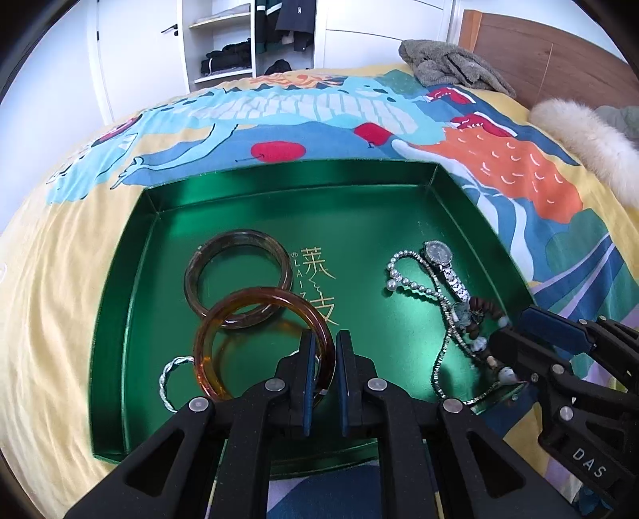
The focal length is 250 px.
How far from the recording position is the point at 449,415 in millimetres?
60

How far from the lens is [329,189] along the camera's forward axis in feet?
0.73

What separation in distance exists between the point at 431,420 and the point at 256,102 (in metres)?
0.54

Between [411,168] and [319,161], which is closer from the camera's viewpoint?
[319,161]

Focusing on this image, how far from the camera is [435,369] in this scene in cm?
13.5

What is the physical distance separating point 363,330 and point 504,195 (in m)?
0.23

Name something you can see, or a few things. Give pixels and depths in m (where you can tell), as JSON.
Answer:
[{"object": "amber bangle", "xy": [262, 339]}, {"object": "green tray", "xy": [280, 180], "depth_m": 0.208}]

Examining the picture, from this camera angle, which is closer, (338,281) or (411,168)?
(338,281)

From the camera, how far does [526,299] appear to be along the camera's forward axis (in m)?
0.14

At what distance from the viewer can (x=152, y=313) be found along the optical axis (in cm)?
14.2

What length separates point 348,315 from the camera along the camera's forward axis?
0.505 feet

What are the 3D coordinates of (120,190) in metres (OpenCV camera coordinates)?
(-0.266, -0.106, 0.224)

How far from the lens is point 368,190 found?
22.8cm

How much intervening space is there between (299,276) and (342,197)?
93 mm

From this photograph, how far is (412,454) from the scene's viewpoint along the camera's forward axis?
0.05 m

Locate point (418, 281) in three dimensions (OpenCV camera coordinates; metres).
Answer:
(0.068, 0.007, 0.172)

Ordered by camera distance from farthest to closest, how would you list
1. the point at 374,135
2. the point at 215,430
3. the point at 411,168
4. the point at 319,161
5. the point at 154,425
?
the point at 374,135, the point at 411,168, the point at 319,161, the point at 154,425, the point at 215,430

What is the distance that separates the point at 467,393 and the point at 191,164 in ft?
1.16
